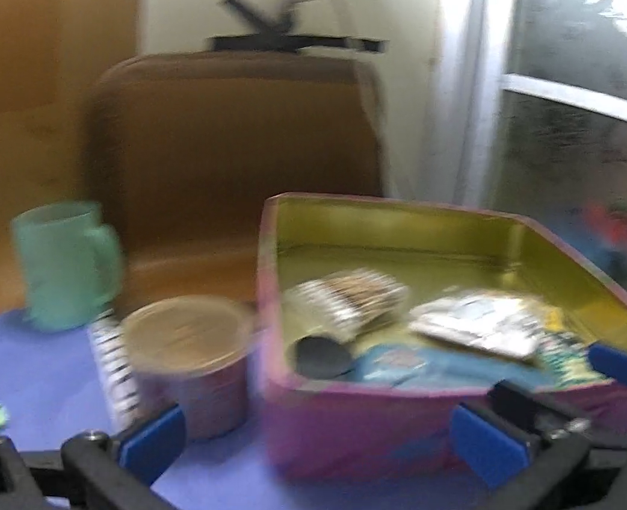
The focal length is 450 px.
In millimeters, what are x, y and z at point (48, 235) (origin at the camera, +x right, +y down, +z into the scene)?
(-225, -22, 334)

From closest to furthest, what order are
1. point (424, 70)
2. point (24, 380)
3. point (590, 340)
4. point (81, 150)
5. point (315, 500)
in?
point (315, 500), point (24, 380), point (590, 340), point (81, 150), point (424, 70)

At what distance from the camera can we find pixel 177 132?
1.436 ft

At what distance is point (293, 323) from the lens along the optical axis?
357mm

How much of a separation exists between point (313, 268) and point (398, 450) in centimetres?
27.0

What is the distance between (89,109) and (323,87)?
0.863 ft

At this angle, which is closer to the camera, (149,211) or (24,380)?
(24,380)

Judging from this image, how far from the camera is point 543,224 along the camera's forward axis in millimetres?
557

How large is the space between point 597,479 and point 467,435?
5.0 centimetres

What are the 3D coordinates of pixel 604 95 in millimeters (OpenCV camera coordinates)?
(350, -205, 438)

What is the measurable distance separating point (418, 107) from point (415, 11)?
0.147 m

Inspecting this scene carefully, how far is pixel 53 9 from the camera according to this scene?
0.343 meters

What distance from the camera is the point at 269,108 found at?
479 millimetres

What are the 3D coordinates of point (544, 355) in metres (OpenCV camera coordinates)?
(0.182, 0.076, 0.312)

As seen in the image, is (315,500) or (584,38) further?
(584,38)

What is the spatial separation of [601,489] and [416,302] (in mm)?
349

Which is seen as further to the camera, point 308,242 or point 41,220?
point 308,242

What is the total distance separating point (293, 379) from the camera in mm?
203

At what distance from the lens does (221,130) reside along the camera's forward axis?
46.2 cm

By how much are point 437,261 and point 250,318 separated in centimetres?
30.2

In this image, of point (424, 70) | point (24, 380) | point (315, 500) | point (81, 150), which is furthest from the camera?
point (424, 70)

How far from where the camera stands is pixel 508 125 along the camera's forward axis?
0.582 meters

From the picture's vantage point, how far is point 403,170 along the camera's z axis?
26.05 inches
